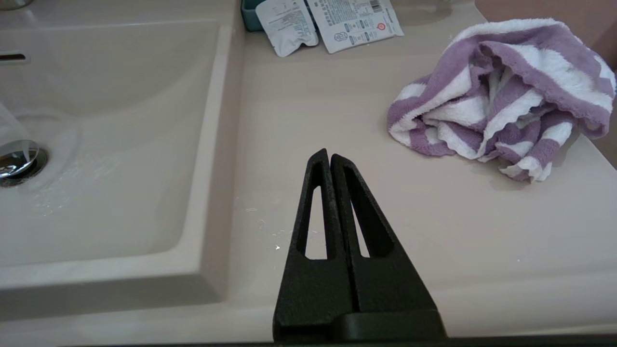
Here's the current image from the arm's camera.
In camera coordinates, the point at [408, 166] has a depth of 29.4cm.
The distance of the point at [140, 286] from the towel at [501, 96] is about 33.1cm.
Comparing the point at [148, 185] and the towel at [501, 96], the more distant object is the point at [148, 185].
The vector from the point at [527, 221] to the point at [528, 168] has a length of 4.5cm.
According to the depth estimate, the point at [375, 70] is 37.7cm from the camera.
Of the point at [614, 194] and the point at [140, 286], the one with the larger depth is the point at [614, 194].
